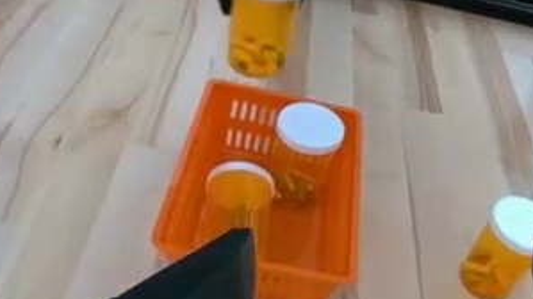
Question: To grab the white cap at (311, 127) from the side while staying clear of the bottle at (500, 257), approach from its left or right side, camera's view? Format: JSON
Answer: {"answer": "left"}

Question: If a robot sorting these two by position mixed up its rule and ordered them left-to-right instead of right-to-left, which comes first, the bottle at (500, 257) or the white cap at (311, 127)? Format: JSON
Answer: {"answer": "the white cap"}

